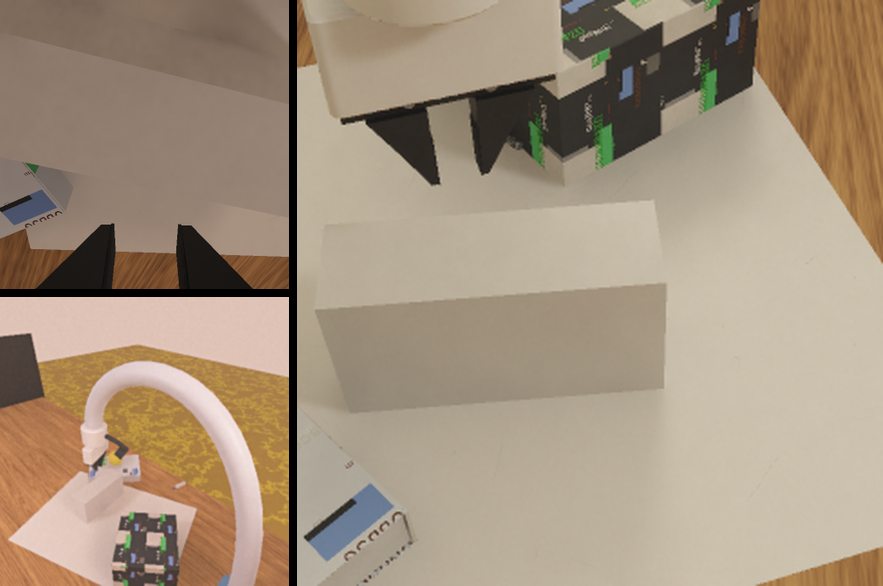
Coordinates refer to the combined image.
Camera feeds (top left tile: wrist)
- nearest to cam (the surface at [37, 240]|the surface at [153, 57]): The surface at [153, 57]
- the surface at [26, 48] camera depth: 0.134 m
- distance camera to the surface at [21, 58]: 0.136 m
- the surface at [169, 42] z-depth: 0.179 m
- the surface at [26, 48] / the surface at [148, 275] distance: 0.254 m
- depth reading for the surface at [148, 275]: 0.325 m
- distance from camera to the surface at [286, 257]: 0.308 m
